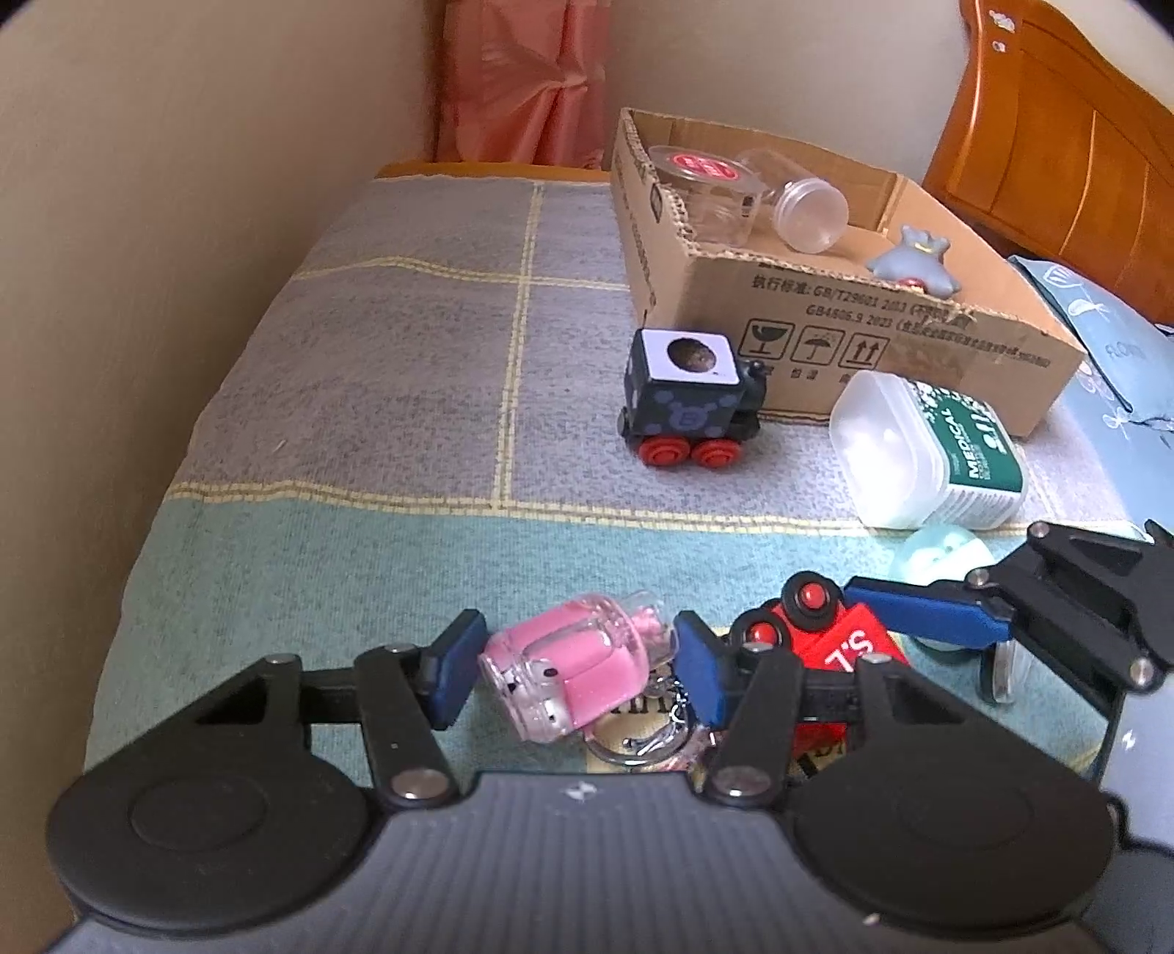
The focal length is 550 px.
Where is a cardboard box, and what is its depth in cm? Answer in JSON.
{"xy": [844, 316], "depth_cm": 18.9}
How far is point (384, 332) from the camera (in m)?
0.239
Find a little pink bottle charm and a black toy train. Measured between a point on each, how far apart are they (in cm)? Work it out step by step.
Little pink bottle charm: pixel (569, 672), depth ≈ 13.3 cm
Black toy train: pixel (694, 401), depth ≈ 18.0 cm
Difference in the image plane ≈ 8.7 cm
Depth difference = 18.0 − 13.3 = 4.7 cm
Straight-line distance = √(difference in the image plane² + depth difference²) = √(8.7² + 4.7²) = 9.9 cm
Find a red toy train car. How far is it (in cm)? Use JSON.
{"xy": [844, 646], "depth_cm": 13.7}
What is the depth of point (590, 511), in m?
0.197
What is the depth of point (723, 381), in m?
0.175
